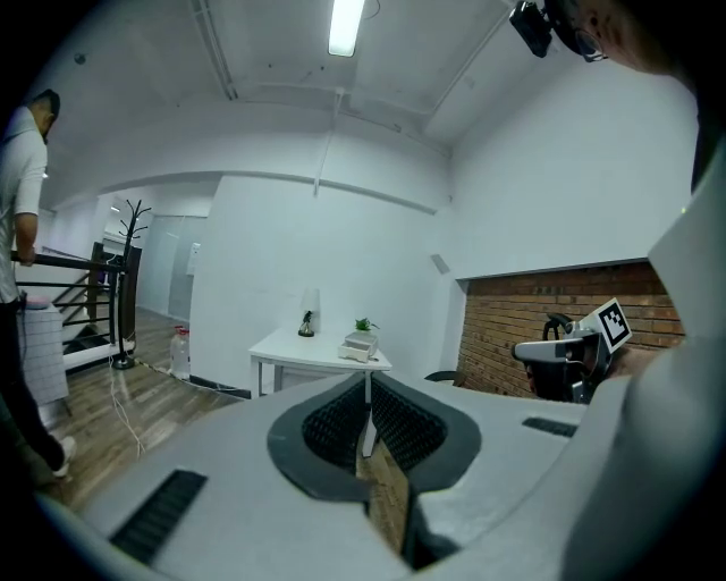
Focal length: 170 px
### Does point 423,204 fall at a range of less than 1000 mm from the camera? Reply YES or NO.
NO

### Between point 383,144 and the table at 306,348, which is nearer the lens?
the table at 306,348

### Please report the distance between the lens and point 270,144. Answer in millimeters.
approximately 1322 mm

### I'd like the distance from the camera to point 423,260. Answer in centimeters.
approximately 169.1 cm

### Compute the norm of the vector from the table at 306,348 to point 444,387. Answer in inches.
approximately 42.2 in

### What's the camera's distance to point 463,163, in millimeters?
approximately 1524 mm

